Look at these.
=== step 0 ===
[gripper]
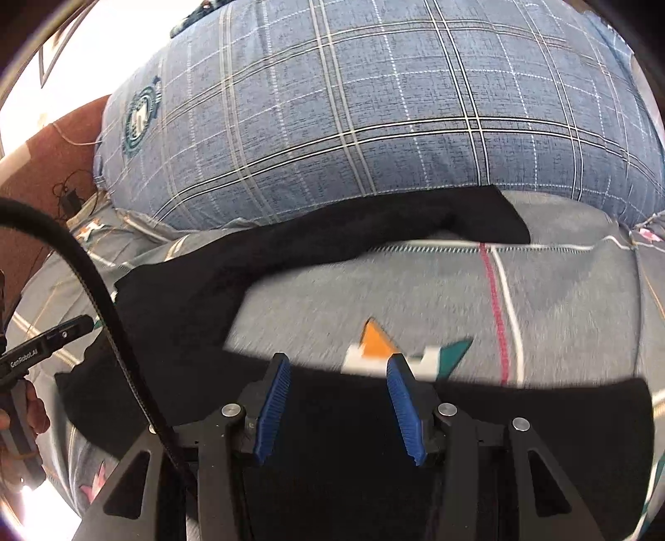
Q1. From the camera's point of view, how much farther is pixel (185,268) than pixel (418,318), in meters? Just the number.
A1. 0.094

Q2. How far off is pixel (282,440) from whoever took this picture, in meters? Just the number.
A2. 0.126

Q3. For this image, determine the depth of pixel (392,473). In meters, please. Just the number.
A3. 0.101

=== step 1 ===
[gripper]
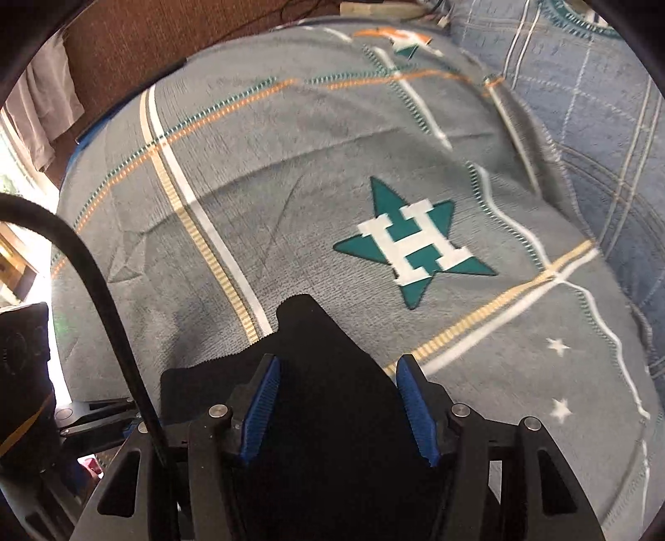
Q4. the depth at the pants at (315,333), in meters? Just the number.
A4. 0.125

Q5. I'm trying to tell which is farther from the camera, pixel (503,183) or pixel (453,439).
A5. pixel (503,183)

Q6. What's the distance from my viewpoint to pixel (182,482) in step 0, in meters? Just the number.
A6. 0.055

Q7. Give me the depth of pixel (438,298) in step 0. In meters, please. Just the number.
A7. 0.172

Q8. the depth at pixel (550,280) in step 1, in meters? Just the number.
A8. 0.137

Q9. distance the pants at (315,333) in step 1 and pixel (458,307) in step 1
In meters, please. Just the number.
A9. 0.088

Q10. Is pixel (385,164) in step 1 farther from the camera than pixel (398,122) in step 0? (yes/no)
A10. no

